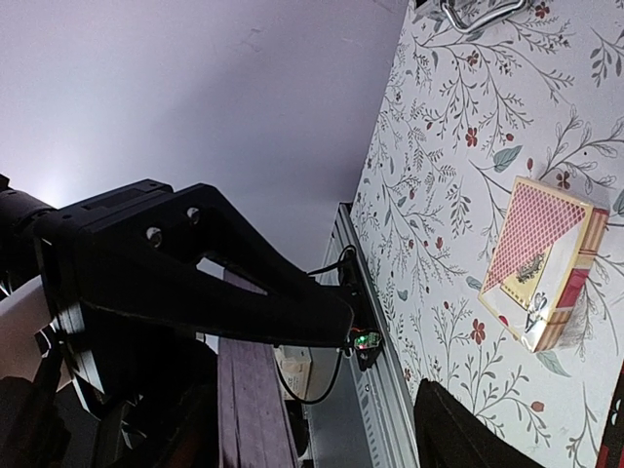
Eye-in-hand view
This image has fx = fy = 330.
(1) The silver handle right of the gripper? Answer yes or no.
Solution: Yes
